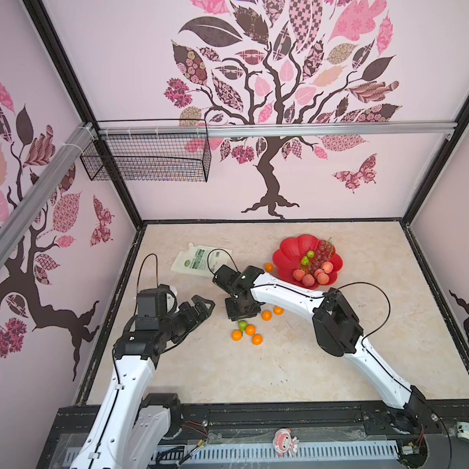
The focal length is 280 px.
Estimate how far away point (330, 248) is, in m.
1.06
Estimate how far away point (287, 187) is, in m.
1.17
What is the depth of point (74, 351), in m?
0.85
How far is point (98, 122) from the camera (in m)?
0.92
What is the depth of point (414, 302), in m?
0.99
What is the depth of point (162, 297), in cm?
62.7
